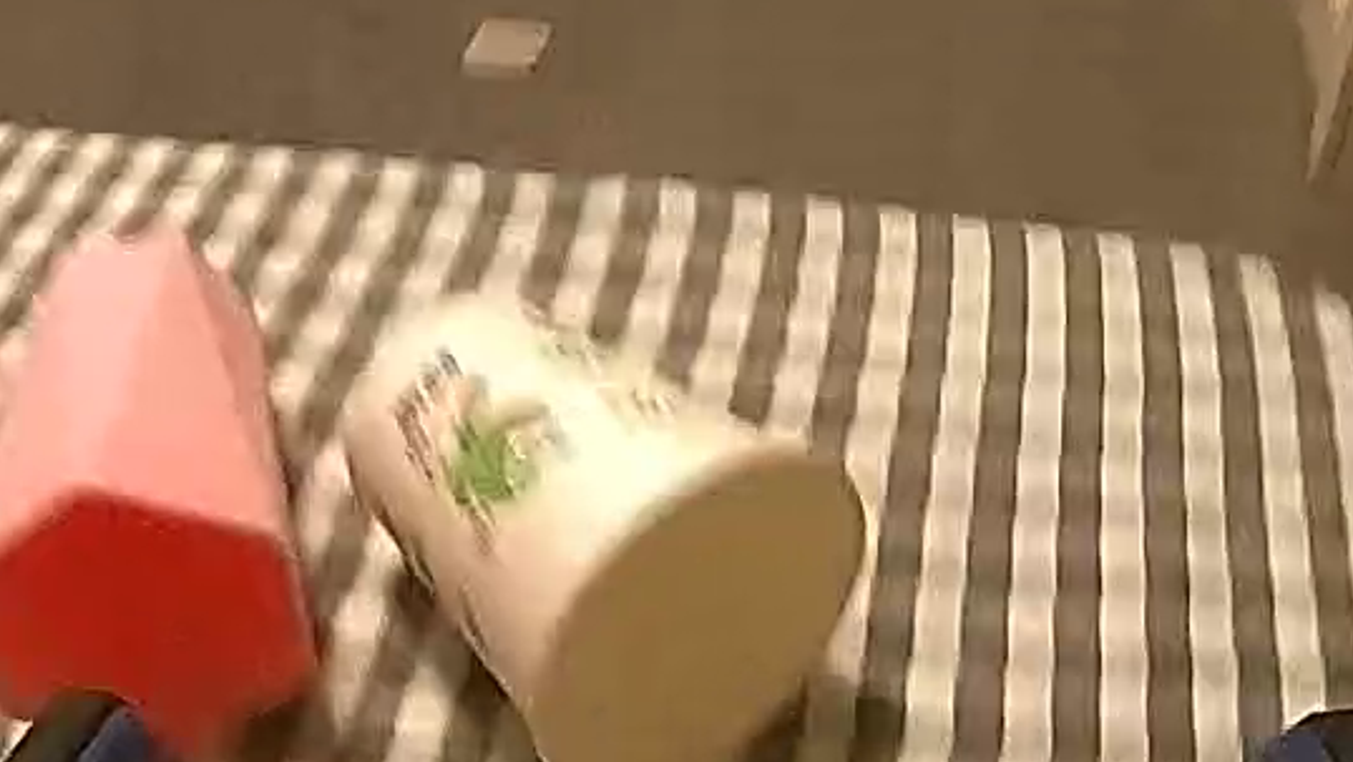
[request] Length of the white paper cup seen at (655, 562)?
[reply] 3.7 inches
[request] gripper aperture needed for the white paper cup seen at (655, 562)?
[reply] 2.3 inches
